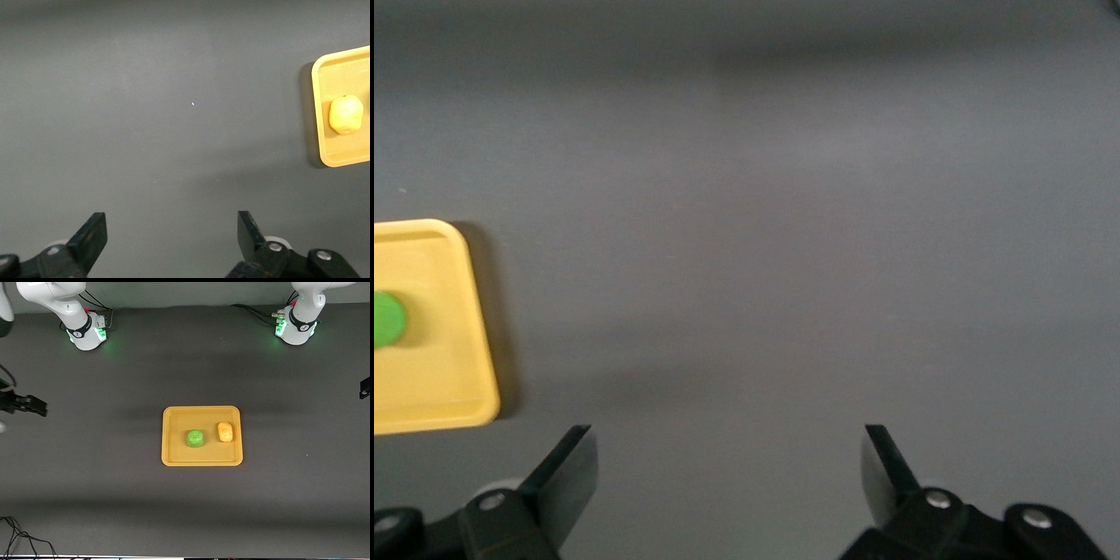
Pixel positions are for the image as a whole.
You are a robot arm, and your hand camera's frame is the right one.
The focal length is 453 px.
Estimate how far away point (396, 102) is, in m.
0.518
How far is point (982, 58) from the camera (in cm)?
52.0
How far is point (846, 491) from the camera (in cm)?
63.1
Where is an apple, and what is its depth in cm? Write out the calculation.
Position in the image: (386, 319)
Edge pixels: (390, 296), (390, 344)
Size in pixels = 344 - 296 = 48 px
Physical size ~ 6.0 cm
Distance = focal length * physical size / size in pixels = 453 * 6.0 / 48 = 56.6 cm
